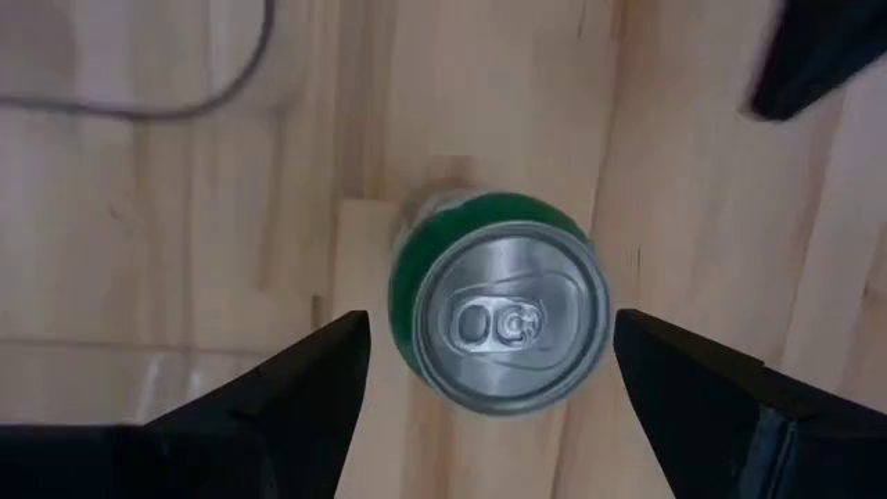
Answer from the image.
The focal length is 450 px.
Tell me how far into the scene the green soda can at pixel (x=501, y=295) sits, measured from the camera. 116 mm
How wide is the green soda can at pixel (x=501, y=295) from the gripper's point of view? 59 mm
